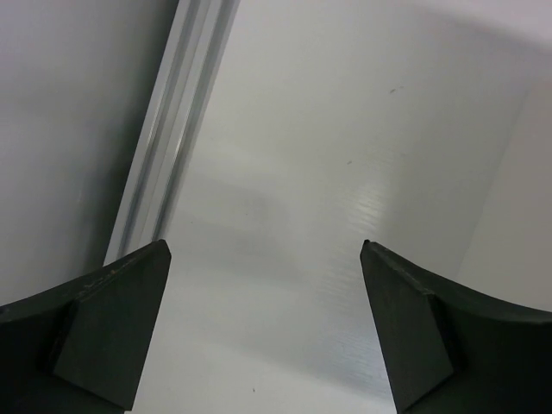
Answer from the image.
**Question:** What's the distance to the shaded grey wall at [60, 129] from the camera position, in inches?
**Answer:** 10 inches

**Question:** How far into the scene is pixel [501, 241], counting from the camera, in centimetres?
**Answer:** 27 centimetres

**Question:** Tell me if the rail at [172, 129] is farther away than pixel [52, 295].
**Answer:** Yes

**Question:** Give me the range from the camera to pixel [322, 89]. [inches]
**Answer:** 11 inches

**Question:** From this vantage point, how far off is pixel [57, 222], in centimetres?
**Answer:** 29 centimetres

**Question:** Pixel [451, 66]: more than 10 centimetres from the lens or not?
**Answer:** Yes

